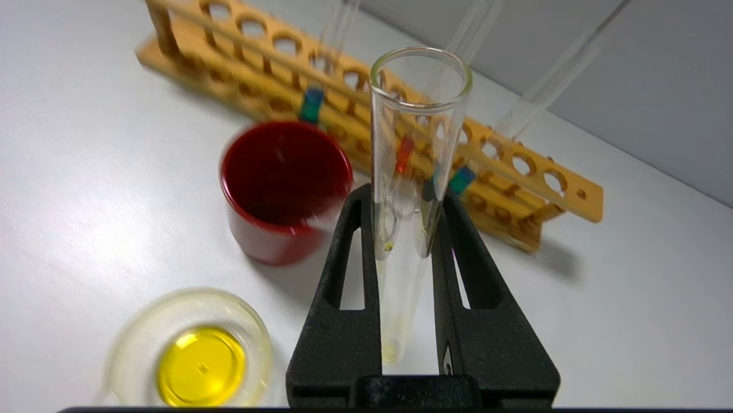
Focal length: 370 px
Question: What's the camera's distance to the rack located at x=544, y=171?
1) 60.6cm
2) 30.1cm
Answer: 2)

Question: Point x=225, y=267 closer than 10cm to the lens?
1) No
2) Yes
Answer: 1)

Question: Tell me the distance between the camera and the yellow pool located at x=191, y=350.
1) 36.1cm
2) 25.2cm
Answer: 2)

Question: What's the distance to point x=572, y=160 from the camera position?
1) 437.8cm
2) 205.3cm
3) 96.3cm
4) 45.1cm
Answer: 4)

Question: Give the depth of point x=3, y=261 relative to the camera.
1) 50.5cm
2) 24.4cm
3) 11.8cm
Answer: 2)

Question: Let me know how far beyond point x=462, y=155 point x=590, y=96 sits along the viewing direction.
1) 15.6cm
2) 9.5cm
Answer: 1)

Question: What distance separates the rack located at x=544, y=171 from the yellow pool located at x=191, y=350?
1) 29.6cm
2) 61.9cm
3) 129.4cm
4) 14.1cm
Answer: 1)

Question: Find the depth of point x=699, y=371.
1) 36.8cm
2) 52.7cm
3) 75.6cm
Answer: 1)

